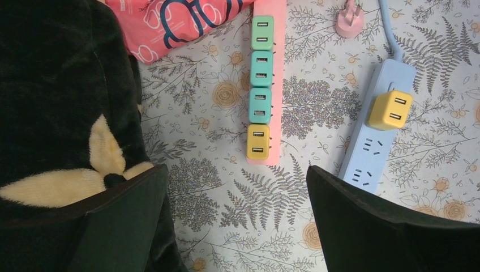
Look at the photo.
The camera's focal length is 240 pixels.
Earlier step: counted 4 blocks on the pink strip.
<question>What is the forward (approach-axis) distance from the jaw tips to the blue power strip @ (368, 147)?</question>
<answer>11.0 cm more.</answer>
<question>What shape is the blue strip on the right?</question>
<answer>It is a long, narrow rectangle.</answer>
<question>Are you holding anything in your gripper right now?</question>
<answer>No, your gripper is open and isn't holding anything.</answer>
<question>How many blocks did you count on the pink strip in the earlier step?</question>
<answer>You counted 4 blocks on the pink strip.</answer>
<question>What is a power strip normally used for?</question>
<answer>It is used to supply electricity to several devices from one wall outlet.</answer>
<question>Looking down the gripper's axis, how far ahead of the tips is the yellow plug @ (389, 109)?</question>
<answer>11.5 cm in the pointing direction.</answer>
